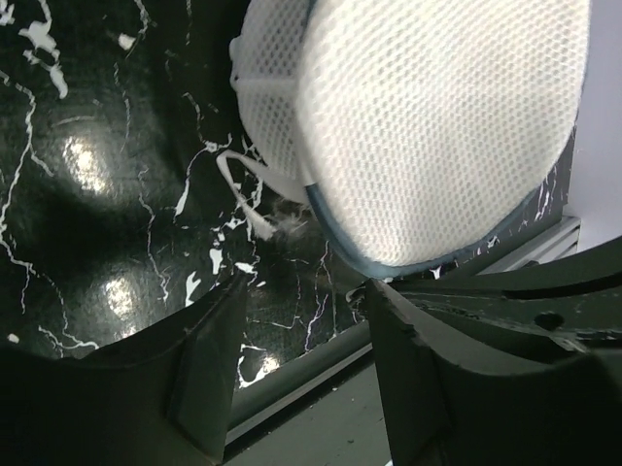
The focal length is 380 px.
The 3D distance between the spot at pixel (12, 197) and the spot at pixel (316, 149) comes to 4.7 inches.
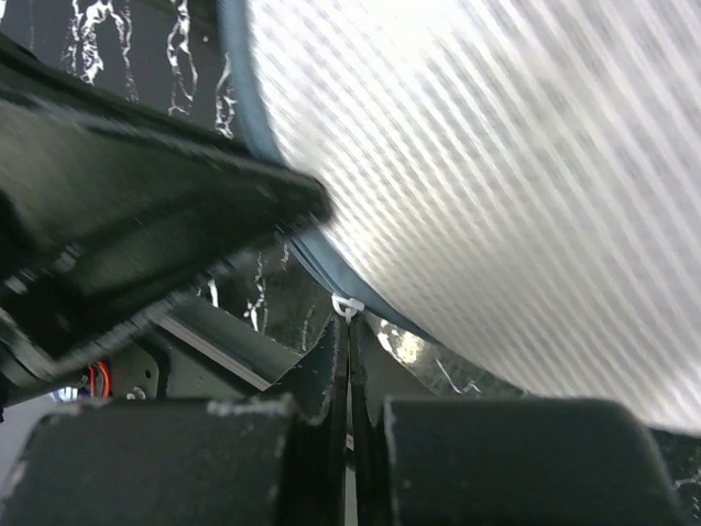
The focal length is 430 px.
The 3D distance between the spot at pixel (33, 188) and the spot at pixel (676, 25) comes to 5.4 inches.
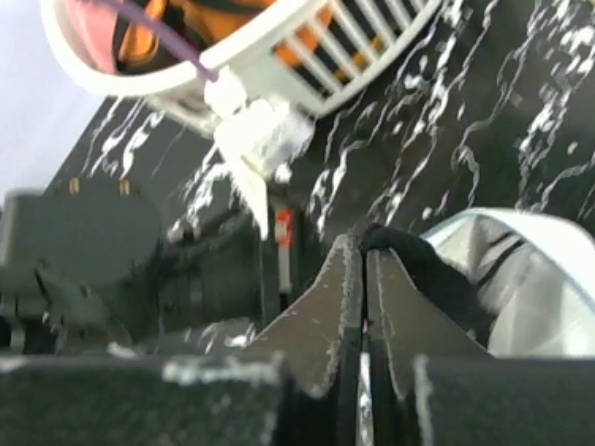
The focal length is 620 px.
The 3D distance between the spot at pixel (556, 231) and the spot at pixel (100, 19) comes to 16.9 inches.
